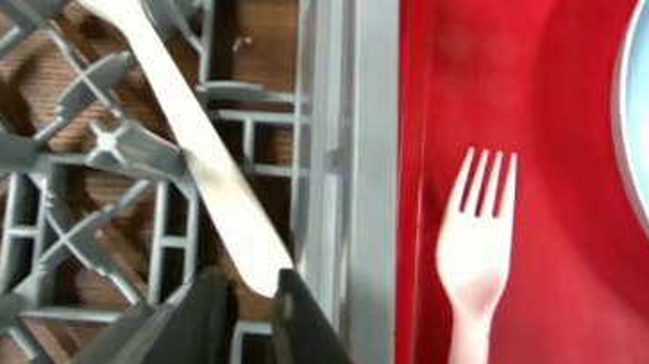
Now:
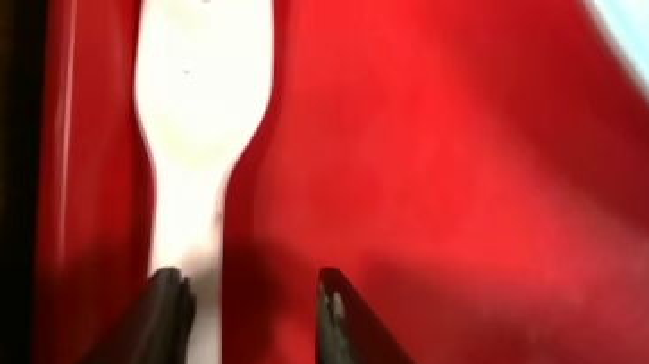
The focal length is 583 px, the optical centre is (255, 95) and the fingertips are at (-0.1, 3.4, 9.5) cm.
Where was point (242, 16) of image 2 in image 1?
[495, 229]
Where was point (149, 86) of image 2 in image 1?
[441, 258]
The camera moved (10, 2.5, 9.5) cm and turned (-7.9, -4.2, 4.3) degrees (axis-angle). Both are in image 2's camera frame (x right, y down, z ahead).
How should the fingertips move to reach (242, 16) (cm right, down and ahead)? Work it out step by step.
Match in image 1: (495, 229)
Lens distortion: small
Corrected for the turn = (495, 229) rotated by (7.9, 4.2, -4.3) degrees = (548, 130)
Shift in x = 548 - 242 = 306 px
Pixels from centre = 548 - 255 = 293 px
Depth = (focal length * move right - pixels from centre * move ahead) / shift = (583 * 10 - 293 * 9.5) / 306 = (5830 - 2783.5) / 306 = 3046.5 / 306 = 10.0 cm
Right of the camera = (x - centre x) * depth / focal length = (242 - 255) * 10.0 / 583 = -0.2 cm
Down from the camera = (y - centre y) * depth / focal length = (16 - 95) * 10.0 / 583 = -1.4 cm
Offset = (right, down, depth) - fingertips = (-0.2, -1.4, 10.0) - (-0.1, 3.4, 9.5) = (-0.1, -4.8, 0.5) cm
Is that point where the fingertips would close? no
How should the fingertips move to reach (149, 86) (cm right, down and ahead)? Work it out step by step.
Match in image 1: (441, 258)
Lens distortion: small
Corrected for the turn = (441, 258) rotated by (7.9, 4.2, -4.3) degrees = (492, 161)
Shift in x = 492 - 149 = 343 px
Pixels from centre = 492 - 255 = 237 px
Depth = (focal length * move right - pixels from centre * move ahead) / shift = (583 * 10 - 237 * 9.5) / 343 = (5830 - 2251.5) / 343 = 3578.5 / 343 = 10.4 cm
Right of the camera = (x - centre x) * depth / focal length = (149 - 255) * 10.4 / 583 = -1.9 cm
Down from the camera = (y - centre y) * depth / focal length = (86 - 95) * 10.4 / 583 = -0.2 cm
Offset = (right, down, depth) - fingertips = (-1.9, -0.2, 10.4) - (-0.1, 3.4, 9.5) = (-1.8, -3.6, 0.9) cm
Is that point where the fingertips would close? no
